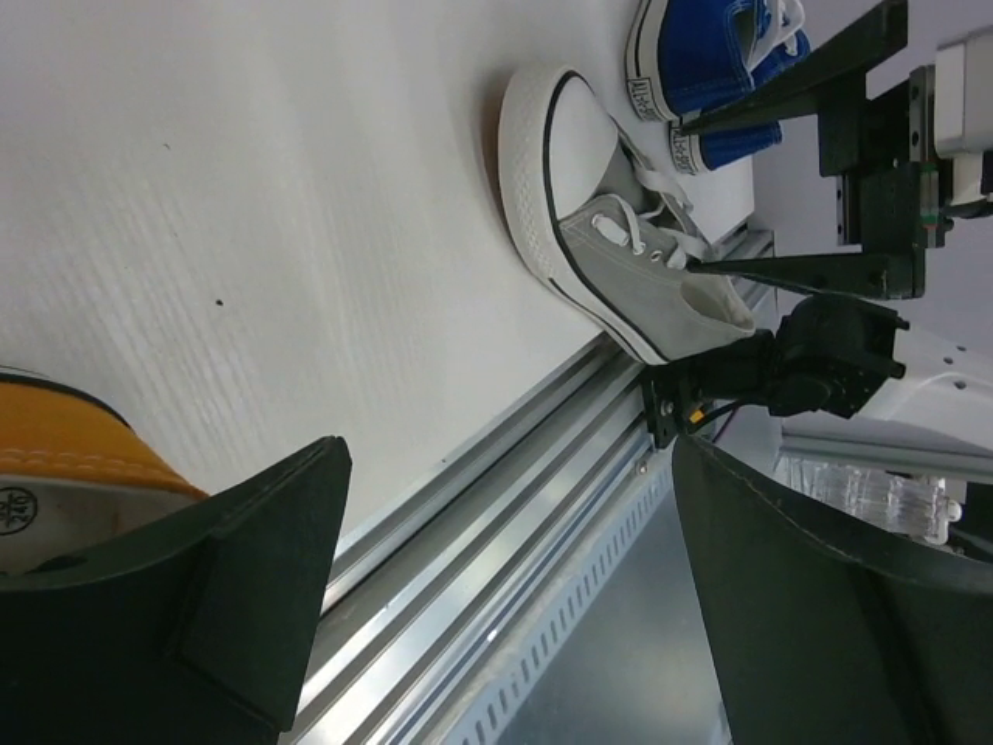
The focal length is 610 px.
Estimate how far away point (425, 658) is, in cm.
28.7
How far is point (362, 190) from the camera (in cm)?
24.0
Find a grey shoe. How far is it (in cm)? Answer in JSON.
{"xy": [605, 232], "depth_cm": 32.0}
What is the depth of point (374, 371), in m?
0.252
